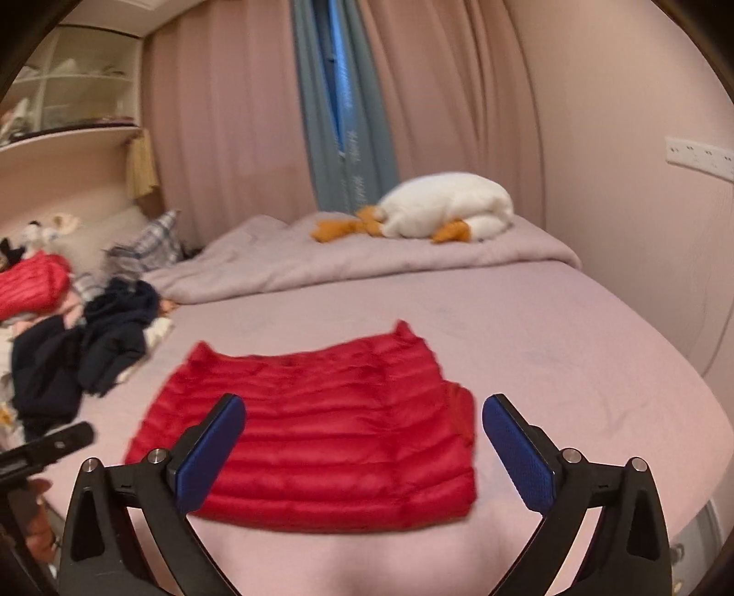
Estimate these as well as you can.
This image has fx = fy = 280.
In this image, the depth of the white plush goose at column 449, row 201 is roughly 0.84 m.
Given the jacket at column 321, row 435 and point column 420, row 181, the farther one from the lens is point column 420, row 181.
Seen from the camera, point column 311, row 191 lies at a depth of 1.43 m.
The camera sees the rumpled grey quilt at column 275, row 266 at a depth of 0.91 m.
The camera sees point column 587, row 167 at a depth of 0.87 m.
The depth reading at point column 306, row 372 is 0.37 m.
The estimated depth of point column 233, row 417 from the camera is 0.10 m.
